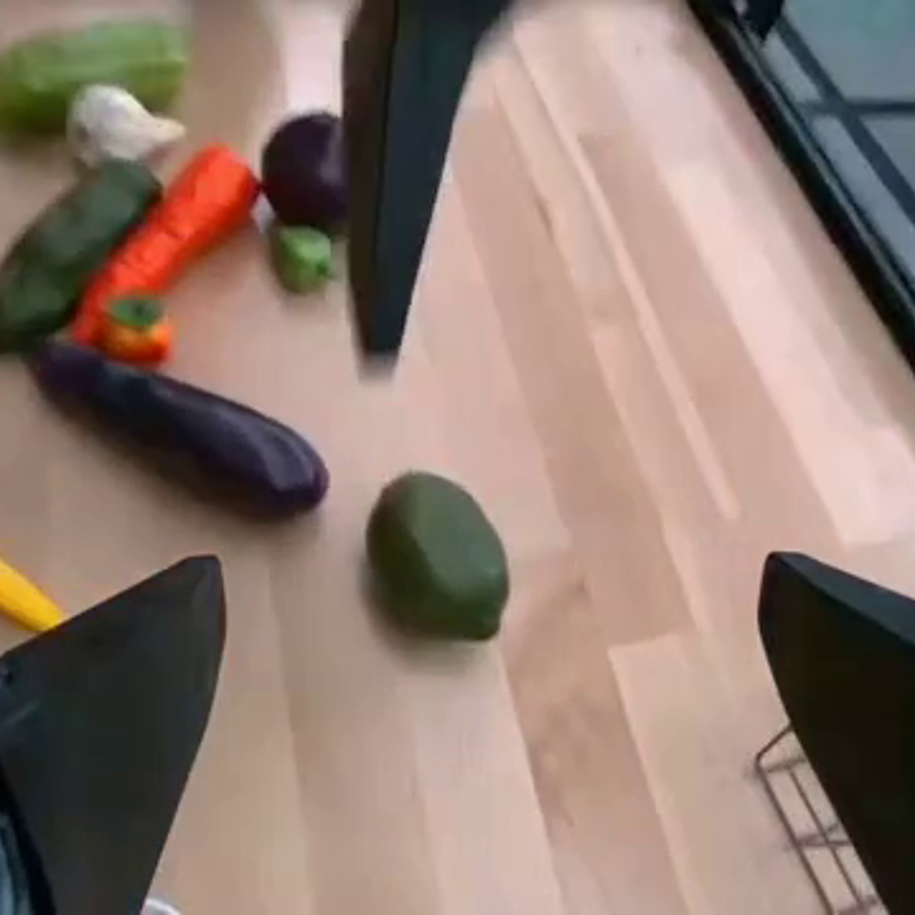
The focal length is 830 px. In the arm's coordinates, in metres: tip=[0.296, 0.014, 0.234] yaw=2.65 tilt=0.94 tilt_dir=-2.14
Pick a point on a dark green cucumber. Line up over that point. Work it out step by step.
Dark green cucumber: pixel (69, 252)
Going straight down, the gripper lands at: (366, 855)
Gap right in the image ~ -0.158 m
Gap up in the image ~ 0.266 m
Image right, in the arm's axes = (cos(yaw), sin(yaw)) = (cos(2.65), sin(2.65)) = (-0.882, 0.472)
Image up, in the arm's axes = (-sin(yaw), cos(yaw)) = (-0.472, -0.882)
Move = gap right * image right + gap up * image up = -0.158 * (-0.882, 0.472) + 0.266 * (-0.472, -0.882) = (0.014, -0.309) m
Goal = tip + move = (0.296, 0.014) + (0.014, -0.309) = (0.310, -0.295) m
Distance to move = sqrt(0.014**2 + (-0.309)**2) = 0.309 m
Lined up before the move (within 0.02 m)? 0.309 >= 0.02, so no
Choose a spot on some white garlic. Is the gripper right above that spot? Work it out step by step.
White garlic: pixel (120, 118)
Going straight down, the gripper lands at: (366, 855)
Gap right in the image ~ -0.147 m
Gap up in the image ~ 0.356 m
Image right, in the arm's axes = (cos(yaw), sin(yaw)) = (cos(2.65), sin(2.65)) = (-0.882, 0.472)
Image up, in the arm's axes = (-sin(yaw), cos(yaw)) = (-0.472, -0.882)
Move = gap right * image right + gap up * image up = -0.147 * (-0.882, 0.472) + 0.356 * (-0.472, -0.882) = (-0.038, -0.383) m
Goal = tip + move = (0.296, 0.014) + (-0.038, -0.383) = (0.258, -0.369) m
Distance to move = sqrt((-0.038)**2 + (-0.383)**2) = 0.385 m
Lined up (within 0.02 m)? 0.385 >= 0.02, so no
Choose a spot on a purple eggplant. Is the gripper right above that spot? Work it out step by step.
Purple eggplant: pixel (179, 423)
Going straight down, the gripper lands at: (366, 855)
Gap right in the image ~ -0.088 m
Gap up in the image ~ 0.165 m
Image right, in the arm's axes = (cos(yaw), sin(yaw)) = (cos(2.65), sin(2.65)) = (-0.882, 0.472)
Image up, in the arm's axes = (-sin(yaw), cos(yaw)) = (-0.472, -0.882)
Move = gap right * image right + gap up * image up = -0.088 * (-0.882, 0.472) + 0.165 * (-0.472, -0.882) = (0.000, -0.187) m
Goal = tip + move = (0.296, 0.014) + (0.000, -0.187) = (0.296, -0.173) m
Distance to move = sqrt(0.000**2 + (-0.187)**2) = 0.187 m
Lined up (within 0.02 m)? 0.187 >= 0.02, so no
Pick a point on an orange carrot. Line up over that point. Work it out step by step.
Orange carrot: pixel (163, 235)
Going straight down, the gripper lands at: (366, 855)
Gap right in the image ~ -0.115 m
Gap up in the image ~ 0.284 m
Image right, in the arm's axes = (cos(yaw), sin(yaw)) = (cos(2.65), sin(2.65)) = (-0.882, 0.472)
Image up, in the arm's axes = (-sin(yaw), cos(yaw)) = (-0.472, -0.882)
Move = gap right * image right + gap up * image up = -0.115 * (-0.882, 0.472) + 0.284 * (-0.472, -0.882) = (-0.033, -0.305) m
Goal = tip + move = (0.296, 0.014) + (-0.033, -0.305) = (0.263, -0.291) m
Distance to move = sqrt((-0.033)**2 + (-0.305)**2) = 0.307 m
Lined up before the move (within 0.02 m)? 0.307 >= 0.02, so no
